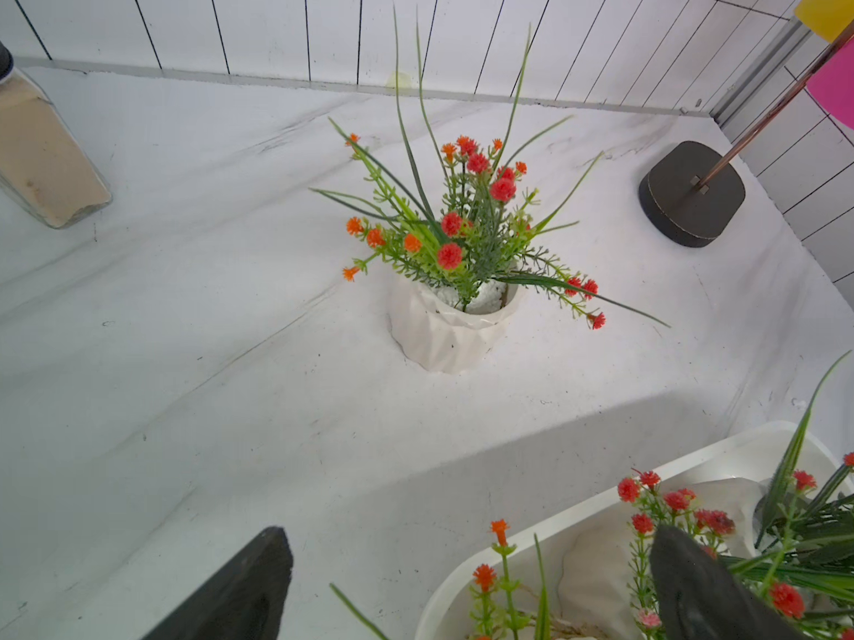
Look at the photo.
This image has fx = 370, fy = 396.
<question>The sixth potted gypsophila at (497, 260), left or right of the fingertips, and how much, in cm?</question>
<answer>right: 1.7 cm</answer>
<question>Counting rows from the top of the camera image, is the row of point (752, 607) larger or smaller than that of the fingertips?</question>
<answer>larger</answer>
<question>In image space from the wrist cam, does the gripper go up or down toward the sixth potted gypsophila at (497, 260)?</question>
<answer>up</answer>
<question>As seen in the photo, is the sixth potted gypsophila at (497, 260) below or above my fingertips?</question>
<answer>above</answer>
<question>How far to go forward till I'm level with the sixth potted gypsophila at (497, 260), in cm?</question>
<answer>11.7 cm</answer>
